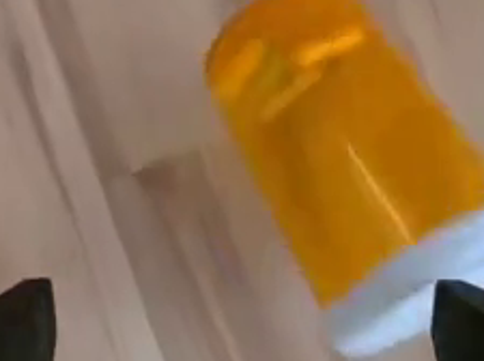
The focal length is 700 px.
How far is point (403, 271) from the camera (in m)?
0.123
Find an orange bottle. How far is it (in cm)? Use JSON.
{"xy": [399, 215], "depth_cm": 12.3}
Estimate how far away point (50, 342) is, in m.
0.104
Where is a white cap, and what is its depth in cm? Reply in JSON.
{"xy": [480, 250], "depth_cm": 12.0}
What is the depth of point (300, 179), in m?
0.135
